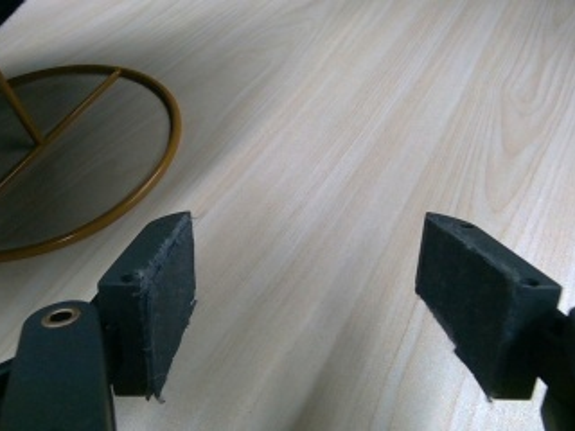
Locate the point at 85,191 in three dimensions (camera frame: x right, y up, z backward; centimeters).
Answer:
(-10.8, 1.3, -20.5)

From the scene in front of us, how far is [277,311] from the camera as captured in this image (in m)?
0.162

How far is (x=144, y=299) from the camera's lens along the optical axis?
69 millimetres

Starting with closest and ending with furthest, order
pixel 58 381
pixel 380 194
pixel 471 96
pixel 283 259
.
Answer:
pixel 58 381 < pixel 283 259 < pixel 380 194 < pixel 471 96

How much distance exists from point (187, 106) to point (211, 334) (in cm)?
15.1

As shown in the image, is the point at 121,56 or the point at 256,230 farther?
the point at 121,56

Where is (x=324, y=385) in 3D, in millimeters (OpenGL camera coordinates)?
(13, -63, -144)

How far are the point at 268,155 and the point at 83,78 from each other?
15.5 cm

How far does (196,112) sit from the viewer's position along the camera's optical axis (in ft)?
0.793

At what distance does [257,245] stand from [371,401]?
0.080 meters

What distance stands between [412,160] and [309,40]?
136mm

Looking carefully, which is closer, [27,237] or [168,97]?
[27,237]

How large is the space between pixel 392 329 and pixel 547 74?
0.211 meters

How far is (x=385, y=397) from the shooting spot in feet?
0.464

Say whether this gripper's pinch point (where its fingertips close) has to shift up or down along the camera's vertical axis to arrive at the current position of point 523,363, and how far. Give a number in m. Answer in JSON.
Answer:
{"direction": "down", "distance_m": 0.020}

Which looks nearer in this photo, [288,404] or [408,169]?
[288,404]

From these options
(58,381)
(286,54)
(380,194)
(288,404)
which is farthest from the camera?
(286,54)

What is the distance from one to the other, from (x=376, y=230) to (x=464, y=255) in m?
0.100

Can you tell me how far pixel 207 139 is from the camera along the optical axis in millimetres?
227

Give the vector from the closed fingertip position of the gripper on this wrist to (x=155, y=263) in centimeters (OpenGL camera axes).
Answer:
(-3.1, -0.2, 3.8)

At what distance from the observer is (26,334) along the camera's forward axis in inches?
2.41

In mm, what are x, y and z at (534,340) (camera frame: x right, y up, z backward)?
(45, -23, -72)

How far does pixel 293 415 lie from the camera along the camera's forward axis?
5.44 inches

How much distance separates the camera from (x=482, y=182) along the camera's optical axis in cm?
20.2

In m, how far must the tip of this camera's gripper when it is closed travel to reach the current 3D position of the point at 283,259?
0.065

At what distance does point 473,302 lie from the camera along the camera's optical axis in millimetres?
82

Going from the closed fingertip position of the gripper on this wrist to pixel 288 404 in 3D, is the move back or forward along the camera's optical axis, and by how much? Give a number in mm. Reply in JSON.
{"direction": "forward", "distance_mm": 27}
